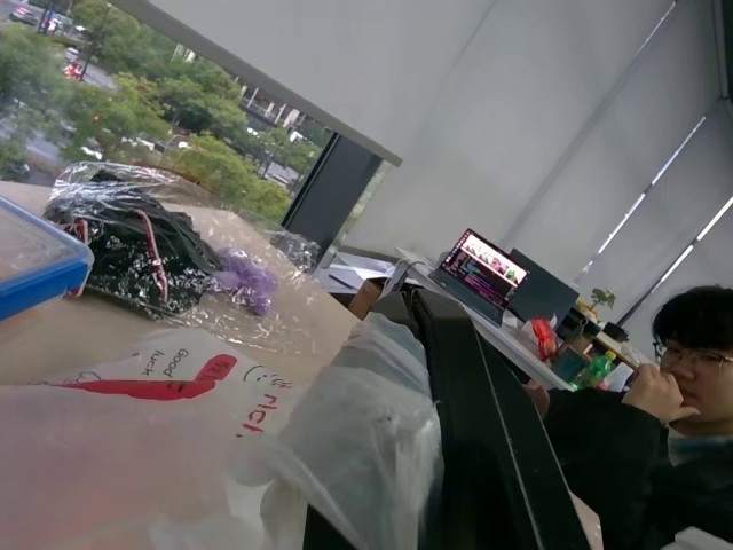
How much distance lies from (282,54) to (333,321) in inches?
25.92

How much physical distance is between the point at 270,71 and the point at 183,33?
22.4cm

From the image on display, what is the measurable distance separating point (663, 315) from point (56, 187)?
3.402 feet

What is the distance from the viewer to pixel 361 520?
0.067m

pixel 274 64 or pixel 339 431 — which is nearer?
pixel 339 431

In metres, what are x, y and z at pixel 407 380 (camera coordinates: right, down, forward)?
(0.006, 0.016, 0.070)

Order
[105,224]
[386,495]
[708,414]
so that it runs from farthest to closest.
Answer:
1. [708,414]
2. [105,224]
3. [386,495]

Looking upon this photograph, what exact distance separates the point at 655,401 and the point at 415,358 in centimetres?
94.0

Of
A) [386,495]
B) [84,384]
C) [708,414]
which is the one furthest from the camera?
[708,414]

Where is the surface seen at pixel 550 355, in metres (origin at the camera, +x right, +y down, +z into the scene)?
(0.614, 0.268, 1.488)

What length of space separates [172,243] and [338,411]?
0.435 m

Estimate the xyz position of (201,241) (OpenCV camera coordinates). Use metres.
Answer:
(-0.178, -0.037, 0.485)

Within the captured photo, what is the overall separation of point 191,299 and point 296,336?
0.129 m

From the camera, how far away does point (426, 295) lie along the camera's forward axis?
0.093 m

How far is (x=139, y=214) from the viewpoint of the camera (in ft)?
1.487

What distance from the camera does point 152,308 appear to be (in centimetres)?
42.4

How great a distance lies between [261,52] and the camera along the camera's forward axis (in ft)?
3.045

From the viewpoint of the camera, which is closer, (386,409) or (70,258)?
(386,409)

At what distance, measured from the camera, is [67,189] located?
18.45 inches

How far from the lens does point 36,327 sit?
33.6 cm

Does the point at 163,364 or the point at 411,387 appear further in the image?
the point at 163,364

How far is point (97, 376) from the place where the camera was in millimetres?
291

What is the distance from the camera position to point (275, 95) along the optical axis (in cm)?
101.8
